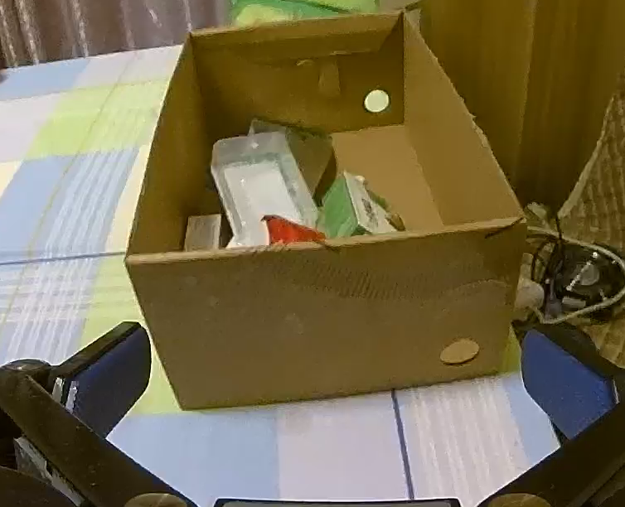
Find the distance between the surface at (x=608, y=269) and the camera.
About 844 mm
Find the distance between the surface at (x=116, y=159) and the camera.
About 636 mm
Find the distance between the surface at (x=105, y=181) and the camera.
About 605 mm
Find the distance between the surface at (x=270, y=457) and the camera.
About 362 mm
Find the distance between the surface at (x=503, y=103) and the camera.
About 972 mm
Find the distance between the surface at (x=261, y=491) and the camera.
About 344 mm
